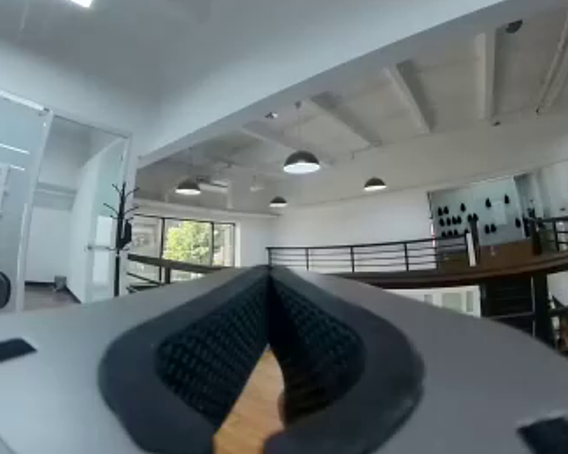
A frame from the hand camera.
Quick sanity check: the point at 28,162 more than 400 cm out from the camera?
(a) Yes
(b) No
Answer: b
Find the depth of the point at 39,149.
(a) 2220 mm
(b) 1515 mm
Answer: a
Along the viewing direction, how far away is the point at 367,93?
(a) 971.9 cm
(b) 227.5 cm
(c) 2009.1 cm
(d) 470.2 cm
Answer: d
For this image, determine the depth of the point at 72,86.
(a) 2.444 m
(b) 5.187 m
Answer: a
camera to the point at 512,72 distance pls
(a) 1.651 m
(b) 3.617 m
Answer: b
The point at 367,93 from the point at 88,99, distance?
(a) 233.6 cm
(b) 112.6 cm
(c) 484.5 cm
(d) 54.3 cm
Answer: c
